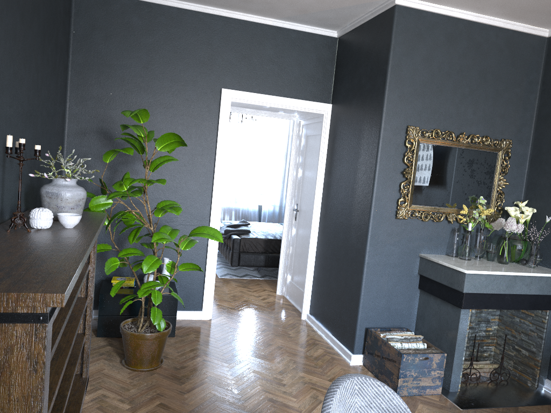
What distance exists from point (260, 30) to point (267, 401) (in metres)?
3.35

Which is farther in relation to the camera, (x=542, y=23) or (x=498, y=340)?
(x=498, y=340)

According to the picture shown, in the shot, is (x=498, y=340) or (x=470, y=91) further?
(x=498, y=340)

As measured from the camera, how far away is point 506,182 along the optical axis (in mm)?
4246

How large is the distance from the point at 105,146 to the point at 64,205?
1892mm

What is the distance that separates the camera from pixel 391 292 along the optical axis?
406 cm

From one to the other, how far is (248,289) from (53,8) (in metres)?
3.87

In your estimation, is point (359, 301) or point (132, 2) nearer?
point (359, 301)

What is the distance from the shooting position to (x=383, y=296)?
13.3 ft

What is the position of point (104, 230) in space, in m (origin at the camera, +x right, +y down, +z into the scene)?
(-1.59, 0.16, 4.44)

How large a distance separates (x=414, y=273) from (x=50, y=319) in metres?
3.27

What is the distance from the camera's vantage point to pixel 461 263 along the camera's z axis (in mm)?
3786

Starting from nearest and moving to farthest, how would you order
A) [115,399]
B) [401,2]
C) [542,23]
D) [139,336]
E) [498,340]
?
[115,399], [139,336], [401,2], [542,23], [498,340]

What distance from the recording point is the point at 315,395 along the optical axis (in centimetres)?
339

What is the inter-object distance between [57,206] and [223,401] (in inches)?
64.8

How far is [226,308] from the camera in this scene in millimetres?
5195

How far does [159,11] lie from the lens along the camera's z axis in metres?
4.34

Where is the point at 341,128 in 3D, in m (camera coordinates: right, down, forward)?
(0.64, -0.82, 4.59)

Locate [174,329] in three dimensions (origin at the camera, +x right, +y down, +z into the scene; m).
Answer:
(-0.89, 1.02, 4.20)

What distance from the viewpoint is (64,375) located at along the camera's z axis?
254cm

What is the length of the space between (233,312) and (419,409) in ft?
7.53

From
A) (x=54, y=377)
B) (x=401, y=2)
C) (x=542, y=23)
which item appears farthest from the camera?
(x=542, y=23)

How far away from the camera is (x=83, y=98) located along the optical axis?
14.0ft
